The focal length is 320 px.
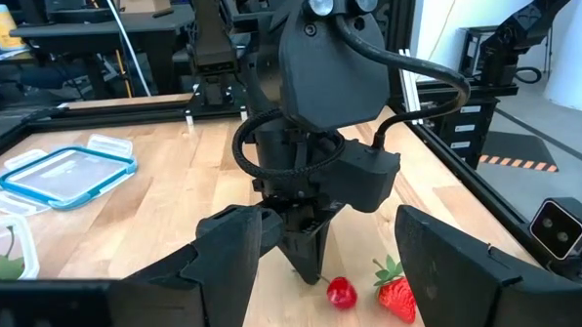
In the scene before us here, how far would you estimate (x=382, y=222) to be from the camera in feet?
1.173

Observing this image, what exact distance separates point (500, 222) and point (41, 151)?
688 millimetres

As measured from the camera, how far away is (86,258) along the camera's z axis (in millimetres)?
337

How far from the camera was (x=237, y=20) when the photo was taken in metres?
0.199

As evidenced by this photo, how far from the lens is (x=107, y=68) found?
7.660 ft

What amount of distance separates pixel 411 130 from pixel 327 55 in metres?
0.449

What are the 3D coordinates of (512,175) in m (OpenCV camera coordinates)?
(1.325, 0.070, 1.832)

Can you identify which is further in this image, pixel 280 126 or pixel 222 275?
pixel 280 126

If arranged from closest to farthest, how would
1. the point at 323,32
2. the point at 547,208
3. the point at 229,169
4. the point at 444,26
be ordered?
the point at 323,32 → the point at 547,208 → the point at 229,169 → the point at 444,26

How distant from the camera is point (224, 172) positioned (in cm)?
47.0

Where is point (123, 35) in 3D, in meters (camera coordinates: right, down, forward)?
(-0.441, -0.337, 0.848)

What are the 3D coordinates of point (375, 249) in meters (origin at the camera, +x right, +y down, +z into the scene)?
(0.088, 0.089, 0.323)

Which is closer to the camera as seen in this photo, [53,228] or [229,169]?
[53,228]

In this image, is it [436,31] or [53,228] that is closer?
[53,228]

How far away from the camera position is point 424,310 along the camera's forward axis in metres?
0.086

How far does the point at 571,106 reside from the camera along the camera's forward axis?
8.865 ft

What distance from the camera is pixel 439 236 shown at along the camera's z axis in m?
0.078

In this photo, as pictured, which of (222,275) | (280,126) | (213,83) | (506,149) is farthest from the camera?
(506,149)

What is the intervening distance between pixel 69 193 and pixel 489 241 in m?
0.521

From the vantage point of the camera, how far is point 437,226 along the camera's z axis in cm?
8.5

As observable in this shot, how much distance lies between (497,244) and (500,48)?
1.658 feet

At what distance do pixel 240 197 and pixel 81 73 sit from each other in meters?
2.770

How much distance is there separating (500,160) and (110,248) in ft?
7.405
